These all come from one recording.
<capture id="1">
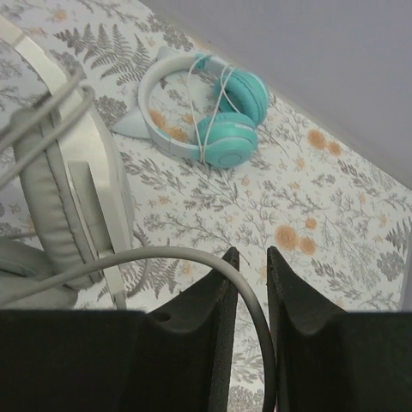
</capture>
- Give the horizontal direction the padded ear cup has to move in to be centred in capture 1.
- Right
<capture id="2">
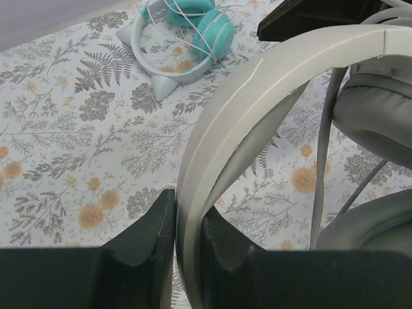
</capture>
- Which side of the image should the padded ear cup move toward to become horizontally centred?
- Left
